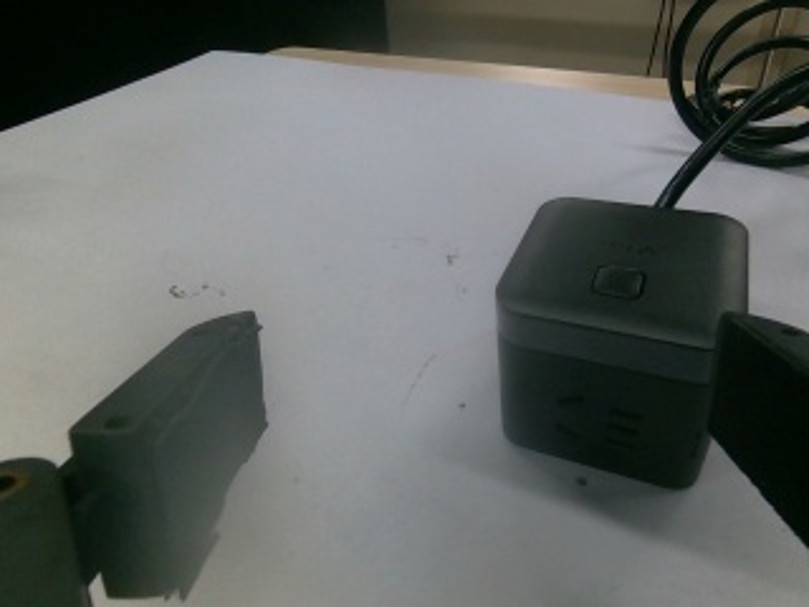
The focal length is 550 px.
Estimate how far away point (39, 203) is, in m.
0.354
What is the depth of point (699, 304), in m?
0.130
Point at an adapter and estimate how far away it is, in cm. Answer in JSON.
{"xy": [623, 284], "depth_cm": 13.7}
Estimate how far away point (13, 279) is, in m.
0.285
